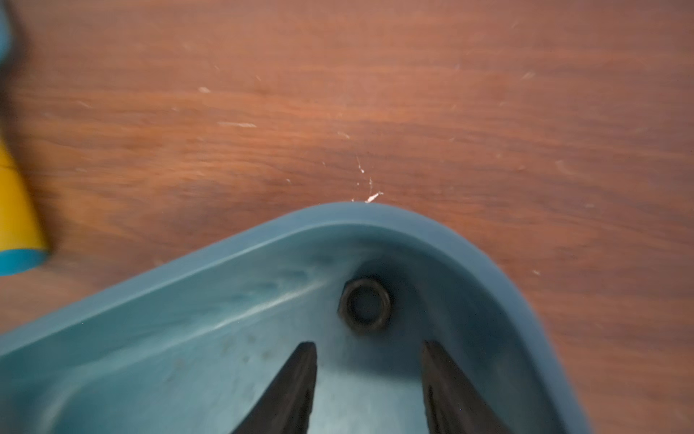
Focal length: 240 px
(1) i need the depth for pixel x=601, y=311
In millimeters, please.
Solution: Approximately 113 millimeters.
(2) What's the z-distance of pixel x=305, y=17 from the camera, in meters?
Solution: Maybe 0.163 meters.
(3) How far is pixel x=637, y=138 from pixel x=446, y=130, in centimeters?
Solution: Around 9.6 centimeters, point to point.
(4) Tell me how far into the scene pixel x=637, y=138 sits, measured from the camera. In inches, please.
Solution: That's 5.0 inches.
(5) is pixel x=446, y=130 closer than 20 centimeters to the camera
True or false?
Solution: True.
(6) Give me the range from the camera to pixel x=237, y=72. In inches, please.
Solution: It's roughly 6.4 inches from the lens.
